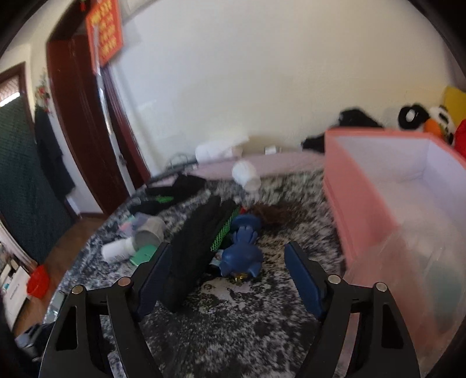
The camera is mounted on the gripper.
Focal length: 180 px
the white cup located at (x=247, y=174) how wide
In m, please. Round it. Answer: ~0.05 meters
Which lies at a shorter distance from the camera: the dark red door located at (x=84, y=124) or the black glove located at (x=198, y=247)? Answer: the black glove
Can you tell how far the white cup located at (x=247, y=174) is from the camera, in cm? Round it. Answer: ~39 centimeters
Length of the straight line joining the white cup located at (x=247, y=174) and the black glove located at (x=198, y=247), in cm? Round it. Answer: ~20 centimeters
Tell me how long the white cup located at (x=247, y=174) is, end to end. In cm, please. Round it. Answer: ~8 centimeters
